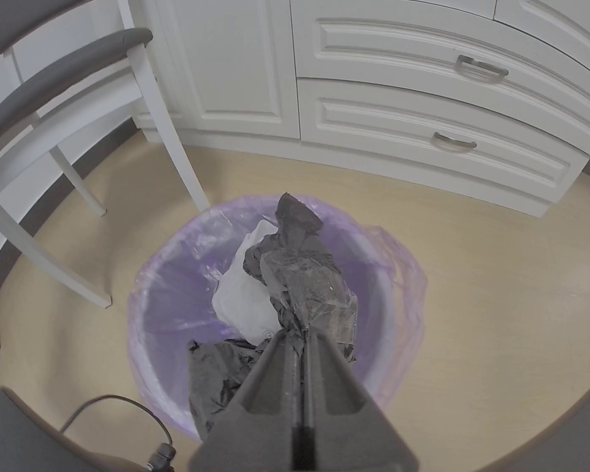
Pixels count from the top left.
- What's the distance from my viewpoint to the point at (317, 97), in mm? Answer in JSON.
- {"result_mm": 470}
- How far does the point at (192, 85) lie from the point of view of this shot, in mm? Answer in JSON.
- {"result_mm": 542}
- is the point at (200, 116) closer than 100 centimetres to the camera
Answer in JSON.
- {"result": true}
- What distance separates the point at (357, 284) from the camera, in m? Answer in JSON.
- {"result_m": 0.192}
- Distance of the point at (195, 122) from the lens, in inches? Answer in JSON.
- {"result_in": 26.2}
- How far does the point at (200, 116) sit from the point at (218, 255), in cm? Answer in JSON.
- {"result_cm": 62.9}
